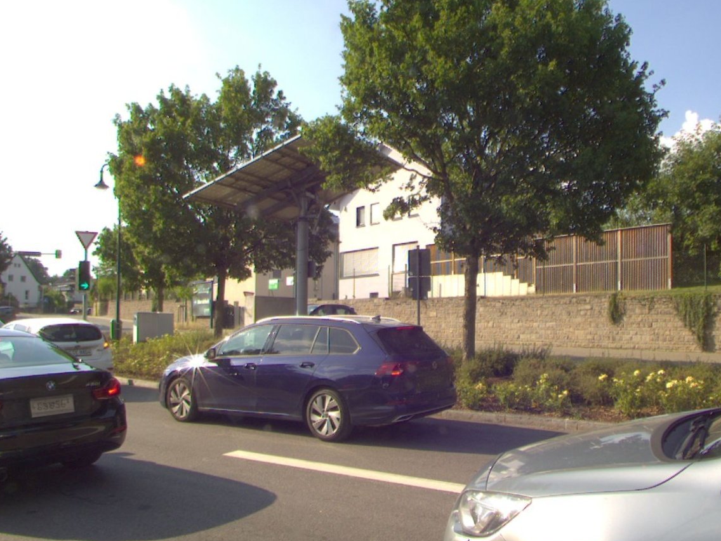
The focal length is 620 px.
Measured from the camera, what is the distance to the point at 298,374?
7.63 meters

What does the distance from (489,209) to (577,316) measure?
48.9 feet

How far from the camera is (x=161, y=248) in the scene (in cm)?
1741

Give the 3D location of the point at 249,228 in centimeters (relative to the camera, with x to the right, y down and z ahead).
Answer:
(-318, -113, 1821)

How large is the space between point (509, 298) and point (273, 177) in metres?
15.3

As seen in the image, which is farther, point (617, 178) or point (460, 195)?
point (460, 195)

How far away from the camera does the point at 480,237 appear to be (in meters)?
10.8

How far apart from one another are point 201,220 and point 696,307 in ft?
54.5

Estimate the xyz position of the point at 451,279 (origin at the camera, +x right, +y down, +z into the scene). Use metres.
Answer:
(4.89, 0.48, 33.08)

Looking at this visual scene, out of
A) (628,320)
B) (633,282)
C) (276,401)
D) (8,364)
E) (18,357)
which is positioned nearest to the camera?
(8,364)

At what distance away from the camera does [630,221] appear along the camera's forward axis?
2654 cm

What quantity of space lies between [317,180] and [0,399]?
11075 mm

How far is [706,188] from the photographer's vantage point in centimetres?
1947

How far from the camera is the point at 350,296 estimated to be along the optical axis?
43597mm

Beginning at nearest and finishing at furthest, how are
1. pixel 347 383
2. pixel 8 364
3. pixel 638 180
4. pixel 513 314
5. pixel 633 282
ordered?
pixel 8 364, pixel 347 383, pixel 638 180, pixel 633 282, pixel 513 314

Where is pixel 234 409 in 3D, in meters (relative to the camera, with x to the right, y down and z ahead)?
(-1.67, 1.79, 8.30)

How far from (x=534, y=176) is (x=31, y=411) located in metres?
8.90

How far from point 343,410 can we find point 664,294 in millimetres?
19072

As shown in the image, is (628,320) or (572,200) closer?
(572,200)

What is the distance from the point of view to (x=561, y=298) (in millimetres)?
24828

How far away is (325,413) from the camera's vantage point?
742 centimetres

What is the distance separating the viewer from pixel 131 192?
55.2 feet

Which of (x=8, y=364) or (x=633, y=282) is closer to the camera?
(x=8, y=364)
